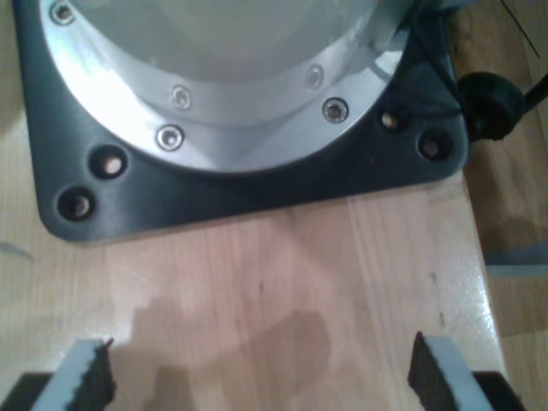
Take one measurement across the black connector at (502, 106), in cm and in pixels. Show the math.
Real size ≈ 2.2 cm
Endpoints: (502, 77), (502, 139)
Apparent size = 139 − 77 = 62 px
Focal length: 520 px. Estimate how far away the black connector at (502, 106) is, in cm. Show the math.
Distance = focal length × real size / apparent size = 520 × 2.2 / 62 = 18.5 cm
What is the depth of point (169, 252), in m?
0.181
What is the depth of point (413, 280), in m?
0.185
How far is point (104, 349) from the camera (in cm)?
12.3
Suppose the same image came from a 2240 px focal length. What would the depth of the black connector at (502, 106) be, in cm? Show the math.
Distance = focal length × real size / apparent size = 2240 × 2.2 / 62 = 79.5 cm
